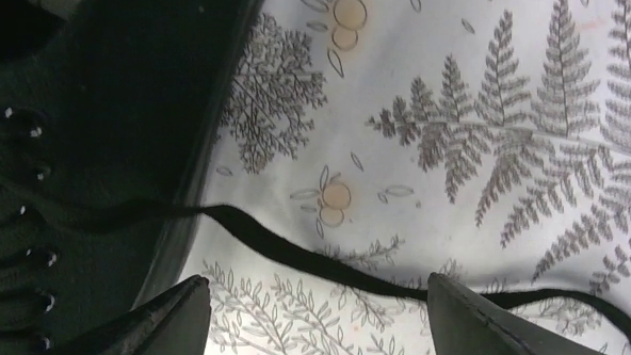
what is distance of the shoe near (62, 122) to the camera Answer: Roughly 4.2 inches.
What is the lateral distance, with direction, from the gripper tips to the shoe near (62, 122)? Answer: 2.3 inches left.
